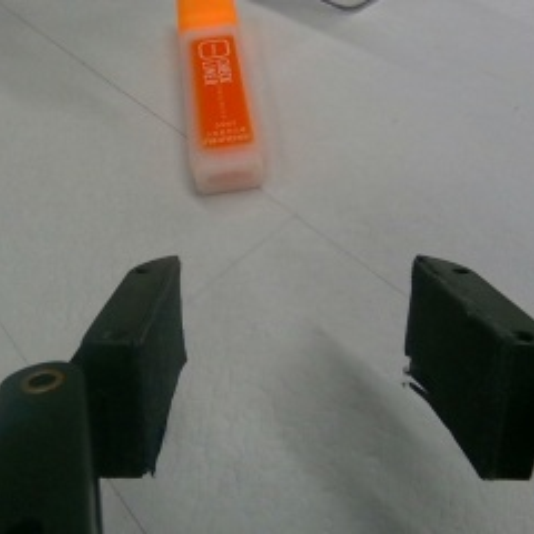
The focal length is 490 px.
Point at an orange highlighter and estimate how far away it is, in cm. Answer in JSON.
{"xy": [225, 147], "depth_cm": 16.3}
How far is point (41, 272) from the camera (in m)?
0.159
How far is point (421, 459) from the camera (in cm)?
11.7
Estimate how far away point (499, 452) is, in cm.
7.2
